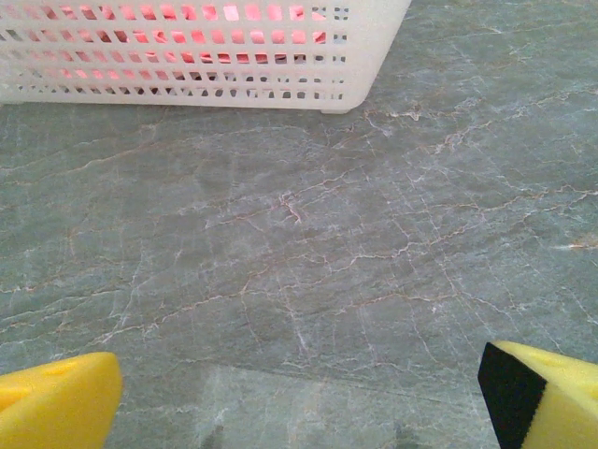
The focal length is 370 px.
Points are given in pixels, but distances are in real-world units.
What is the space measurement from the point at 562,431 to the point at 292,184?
164mm

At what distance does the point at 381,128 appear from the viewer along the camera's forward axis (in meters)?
0.235

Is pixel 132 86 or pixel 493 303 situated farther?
pixel 132 86

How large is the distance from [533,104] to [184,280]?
24.6cm

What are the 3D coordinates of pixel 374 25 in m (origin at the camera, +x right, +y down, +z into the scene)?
(0.039, -0.097, 0.177)

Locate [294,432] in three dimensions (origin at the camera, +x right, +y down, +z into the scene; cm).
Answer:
(0.0, 7.8, 13.7)

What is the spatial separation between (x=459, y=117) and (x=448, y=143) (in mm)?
28

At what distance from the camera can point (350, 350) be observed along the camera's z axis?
154 mm

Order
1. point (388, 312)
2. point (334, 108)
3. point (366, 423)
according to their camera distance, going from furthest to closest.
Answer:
1. point (334, 108)
2. point (388, 312)
3. point (366, 423)

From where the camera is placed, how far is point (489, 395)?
0.298ft

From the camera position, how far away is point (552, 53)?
276 millimetres

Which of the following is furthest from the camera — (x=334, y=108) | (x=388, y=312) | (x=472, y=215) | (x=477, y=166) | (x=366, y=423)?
(x=334, y=108)

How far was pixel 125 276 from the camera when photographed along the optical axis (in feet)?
0.591

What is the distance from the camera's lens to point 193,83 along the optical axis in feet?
0.732

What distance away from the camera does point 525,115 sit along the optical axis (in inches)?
9.29

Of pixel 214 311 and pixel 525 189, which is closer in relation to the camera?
pixel 214 311

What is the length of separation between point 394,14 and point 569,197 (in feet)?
0.437

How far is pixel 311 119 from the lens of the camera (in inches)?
9.58

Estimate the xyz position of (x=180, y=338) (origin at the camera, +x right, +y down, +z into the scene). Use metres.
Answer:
(-0.050, 0.049, 0.160)

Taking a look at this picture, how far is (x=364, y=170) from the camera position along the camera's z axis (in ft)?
0.700

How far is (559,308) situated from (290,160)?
0.154 metres

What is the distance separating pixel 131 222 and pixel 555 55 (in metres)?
0.321

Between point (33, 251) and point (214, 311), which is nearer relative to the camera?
point (214, 311)
